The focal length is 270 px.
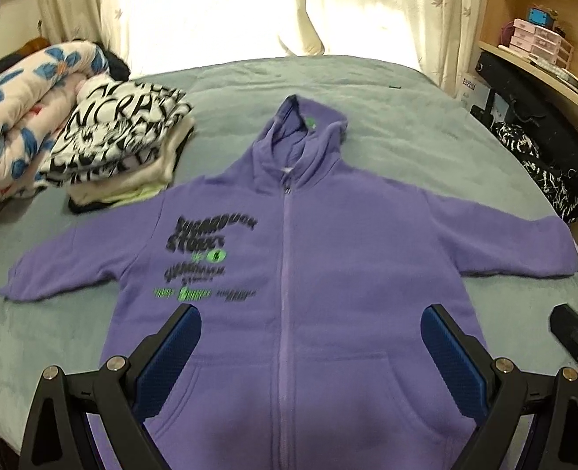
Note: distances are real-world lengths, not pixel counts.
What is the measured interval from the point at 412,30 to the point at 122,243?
141.6 cm

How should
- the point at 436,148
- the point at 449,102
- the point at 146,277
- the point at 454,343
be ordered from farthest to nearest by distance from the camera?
the point at 449,102 > the point at 436,148 > the point at 146,277 > the point at 454,343

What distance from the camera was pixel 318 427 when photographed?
0.714ft

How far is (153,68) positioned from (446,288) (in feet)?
4.75

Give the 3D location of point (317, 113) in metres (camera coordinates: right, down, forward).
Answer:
(0.062, -0.278, 0.574)

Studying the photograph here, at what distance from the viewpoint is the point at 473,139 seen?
1.950 ft

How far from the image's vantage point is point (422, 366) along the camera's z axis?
256 mm

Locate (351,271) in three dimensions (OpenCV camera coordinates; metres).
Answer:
(0.083, 0.049, 0.352)

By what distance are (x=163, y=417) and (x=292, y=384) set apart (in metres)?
0.15

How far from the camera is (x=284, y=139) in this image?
570mm

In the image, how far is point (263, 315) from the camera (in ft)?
1.04

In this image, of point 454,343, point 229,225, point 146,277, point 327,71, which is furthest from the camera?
point 327,71

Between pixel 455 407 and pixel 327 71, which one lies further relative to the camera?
pixel 327 71

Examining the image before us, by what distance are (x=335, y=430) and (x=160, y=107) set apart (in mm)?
624

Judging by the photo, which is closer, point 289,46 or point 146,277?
point 146,277

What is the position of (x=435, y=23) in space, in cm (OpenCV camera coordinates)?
(66.1, -99.1, 83.2)

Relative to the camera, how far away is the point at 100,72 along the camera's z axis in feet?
2.30

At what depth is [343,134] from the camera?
1.949 feet

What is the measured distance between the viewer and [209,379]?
25.8 centimetres

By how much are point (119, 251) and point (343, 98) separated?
0.70 meters

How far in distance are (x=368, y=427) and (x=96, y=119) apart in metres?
0.72

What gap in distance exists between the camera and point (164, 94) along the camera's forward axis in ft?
1.71

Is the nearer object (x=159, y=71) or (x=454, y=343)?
(x=454, y=343)
